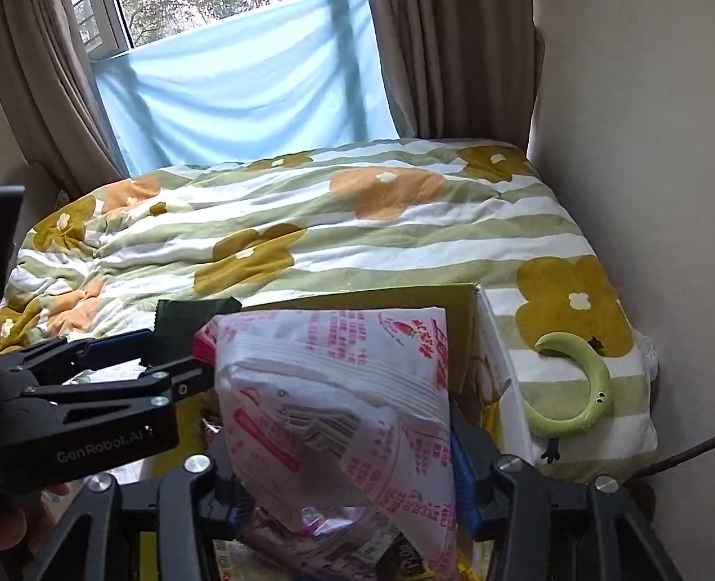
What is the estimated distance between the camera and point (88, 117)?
98.2cm

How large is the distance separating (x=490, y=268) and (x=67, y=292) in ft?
4.000

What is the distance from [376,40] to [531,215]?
78.9cm

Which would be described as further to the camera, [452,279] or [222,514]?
[452,279]

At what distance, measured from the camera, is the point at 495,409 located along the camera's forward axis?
220 mm

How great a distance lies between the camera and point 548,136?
0.988 m

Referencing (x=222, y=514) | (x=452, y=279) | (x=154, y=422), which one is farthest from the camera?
(x=452, y=279)

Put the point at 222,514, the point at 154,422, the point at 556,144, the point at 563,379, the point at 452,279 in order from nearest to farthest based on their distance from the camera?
the point at 222,514 → the point at 154,422 → the point at 563,379 → the point at 452,279 → the point at 556,144

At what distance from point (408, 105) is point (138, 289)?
1048 mm

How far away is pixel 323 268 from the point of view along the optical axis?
736 mm

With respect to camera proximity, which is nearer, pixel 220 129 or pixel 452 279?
pixel 452 279

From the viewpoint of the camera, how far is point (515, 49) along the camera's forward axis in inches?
35.27

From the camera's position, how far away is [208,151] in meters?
1.341

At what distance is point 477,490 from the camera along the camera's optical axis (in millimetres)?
74

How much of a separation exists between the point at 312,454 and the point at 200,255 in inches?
33.79

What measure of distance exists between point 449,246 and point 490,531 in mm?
701

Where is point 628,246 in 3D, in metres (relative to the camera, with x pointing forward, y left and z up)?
(0.661, -0.674, 0.121)

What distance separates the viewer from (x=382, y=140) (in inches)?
45.00

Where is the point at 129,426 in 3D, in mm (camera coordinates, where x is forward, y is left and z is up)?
(89, 75, -44)

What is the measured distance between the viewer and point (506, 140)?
1185 millimetres

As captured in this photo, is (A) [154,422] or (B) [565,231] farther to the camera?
(B) [565,231]

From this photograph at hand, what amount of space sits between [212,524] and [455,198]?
0.859 m

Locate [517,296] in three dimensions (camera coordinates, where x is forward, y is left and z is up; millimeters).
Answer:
(611, -304, -8)
